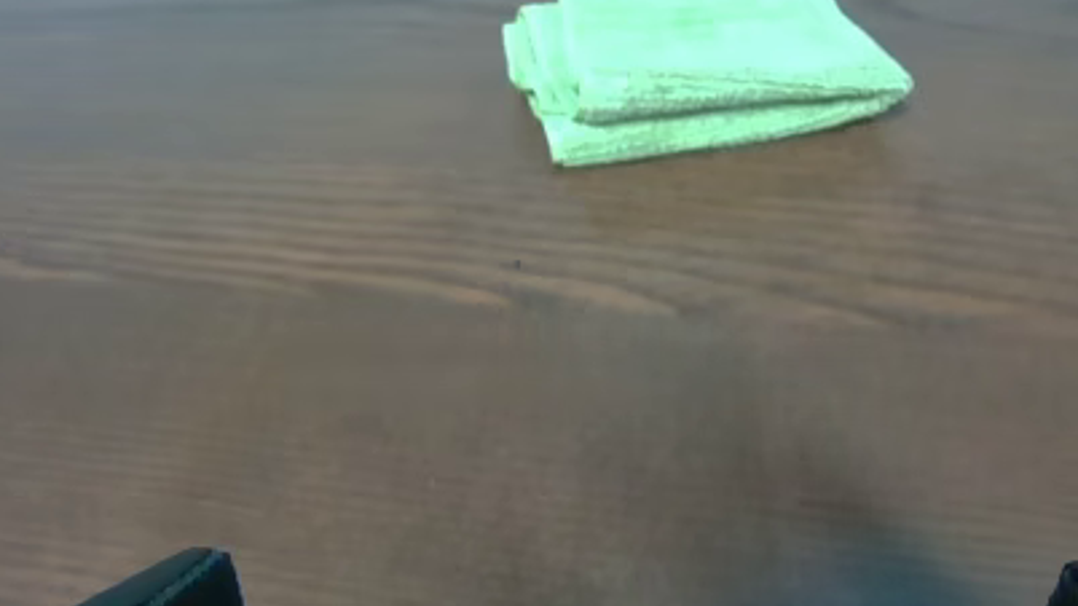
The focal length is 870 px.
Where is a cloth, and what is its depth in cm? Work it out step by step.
Position in the image: (690, 52)
Endpoints: (508, 55), (838, 9)
Span in the image = √((838 − 508)² + (55 − 9)²) = 333 px
Real span ≈ 15.2 cm
Distance = focal length × real span / span in the image = 870 × 15.2 / 333 = 39.7 cm
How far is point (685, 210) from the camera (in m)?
0.354
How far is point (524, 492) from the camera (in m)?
0.261
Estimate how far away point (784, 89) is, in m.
0.367
